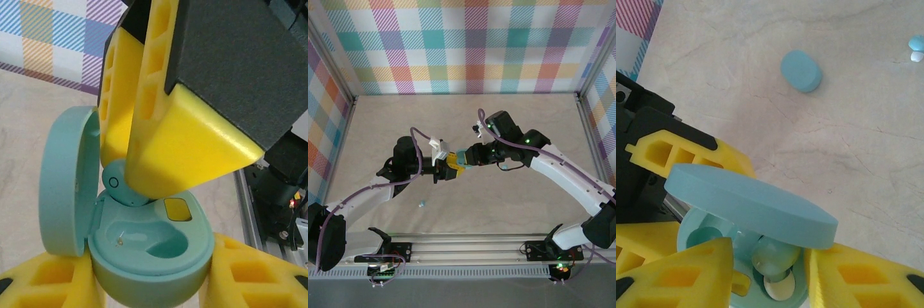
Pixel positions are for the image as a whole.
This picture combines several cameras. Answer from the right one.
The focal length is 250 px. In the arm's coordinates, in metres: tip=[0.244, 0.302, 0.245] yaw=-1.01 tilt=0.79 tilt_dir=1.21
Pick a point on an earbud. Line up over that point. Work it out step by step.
Earbud: pixel (774, 256)
Spot straight below the gripper: (767, 250)
Error right in the picture ≈ 0.006 m
Error up in the picture ≈ 0.001 m
Picture right, in the arm's axes = (cos(yaw), sin(yaw)) = (cos(-1.01), sin(-1.01)) = (0.532, -0.847)
Picture up, in the arm's axes = (-sin(yaw), cos(yaw)) = (0.847, 0.532)
Move = error right × picture right + error up × picture up = 0.006 × (0.532, -0.847) + 0.001 × (0.847, 0.532) = (0.004, -0.005) m
Goal = tip + move = (0.244, 0.302) + (0.004, -0.005) = (0.248, 0.297) m
Length of the move = √(0.004² + (-0.005)²) = 0.006 m
Lined up before the move (within 0.02 m)? 0.006 < 0.02, so yes
